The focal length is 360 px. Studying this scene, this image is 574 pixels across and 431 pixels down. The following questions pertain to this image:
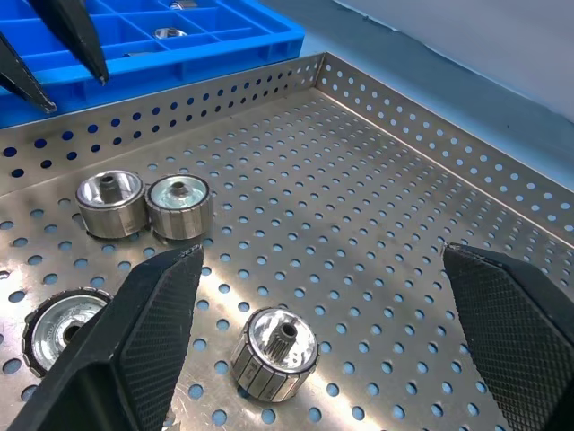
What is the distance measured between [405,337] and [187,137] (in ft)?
0.756

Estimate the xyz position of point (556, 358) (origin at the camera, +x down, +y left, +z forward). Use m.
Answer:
(0.025, -0.047, 0.060)

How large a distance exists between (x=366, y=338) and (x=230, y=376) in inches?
3.33

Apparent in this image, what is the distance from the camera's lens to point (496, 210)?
1.135 feet

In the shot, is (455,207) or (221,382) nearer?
(221,382)

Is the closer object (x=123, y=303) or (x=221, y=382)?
(x=123, y=303)

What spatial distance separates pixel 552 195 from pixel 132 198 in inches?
14.10

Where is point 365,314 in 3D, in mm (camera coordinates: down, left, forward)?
(64, -53, 226)

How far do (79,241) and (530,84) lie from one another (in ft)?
1.984

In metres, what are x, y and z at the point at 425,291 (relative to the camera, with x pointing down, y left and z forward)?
(0.054, -0.102, 0.252)

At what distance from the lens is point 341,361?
19.9 centimetres

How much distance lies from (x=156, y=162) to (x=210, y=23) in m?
0.221

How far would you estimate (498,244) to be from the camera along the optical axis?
0.310 metres

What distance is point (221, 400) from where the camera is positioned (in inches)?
6.70

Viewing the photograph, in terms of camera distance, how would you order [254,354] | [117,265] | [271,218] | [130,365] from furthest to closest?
1. [271,218]
2. [117,265]
3. [254,354]
4. [130,365]

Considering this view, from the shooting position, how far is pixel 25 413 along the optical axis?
0.053 meters

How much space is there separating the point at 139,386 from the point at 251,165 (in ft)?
0.828

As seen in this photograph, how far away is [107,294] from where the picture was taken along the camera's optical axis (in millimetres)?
164

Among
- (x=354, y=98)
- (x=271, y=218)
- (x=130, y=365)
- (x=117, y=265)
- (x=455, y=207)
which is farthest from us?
(x=354, y=98)

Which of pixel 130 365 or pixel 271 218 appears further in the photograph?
pixel 271 218

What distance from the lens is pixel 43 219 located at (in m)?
0.216

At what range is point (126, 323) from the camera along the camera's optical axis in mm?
62

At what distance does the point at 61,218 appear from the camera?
220 millimetres
